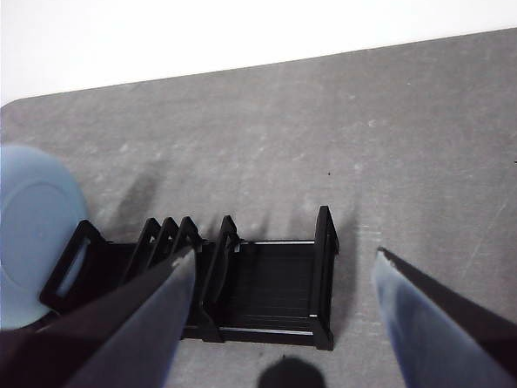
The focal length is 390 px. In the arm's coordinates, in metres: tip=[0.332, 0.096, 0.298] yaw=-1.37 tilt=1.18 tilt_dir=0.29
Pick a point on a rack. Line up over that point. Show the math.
Rack: pixel (261, 287)
Where the gripper would land: below the image
Gap right in the image ≈ -0.084 m
Gap up in the image ≈ 0.155 m
Image right, in the arm's axes = (cos(yaw), sin(yaw)) = (cos(-1.37), sin(-1.37)) = (0.199, -0.980)
Image up, in the arm's axes = (-sin(yaw), cos(yaw)) = (0.980, 0.199)
Move = gap right × image right + gap up × image up = -0.084 × (0.199, -0.980) + 0.155 × (0.980, 0.199) = (0.135, 0.113) m
Target = tip + move = (0.332, 0.096) + (0.135, 0.113) = (0.467, 0.209) m
Length of the move = √(0.135² + 0.113²) = 0.176 m
Already lined up (within 0.02 m)? 0.176 ≥ 0.02, so no
